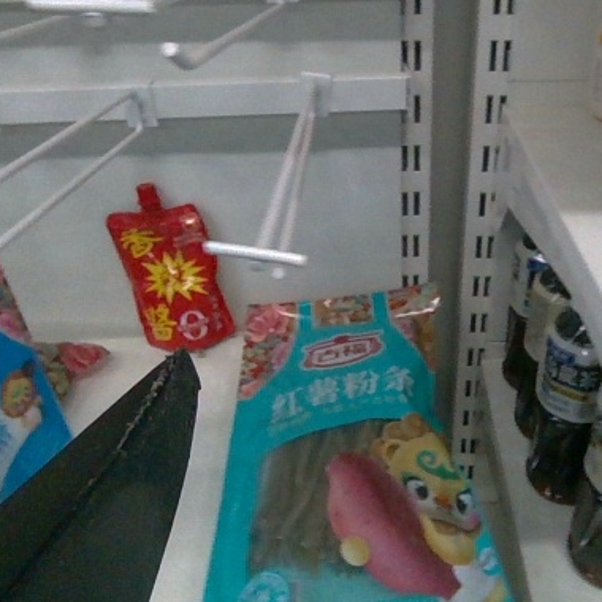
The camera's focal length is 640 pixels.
distance from fingertips to the teal snack packet at (335, 476), in centimeters? No need to be exact. Spell it out. Thirty-nine centimetres.
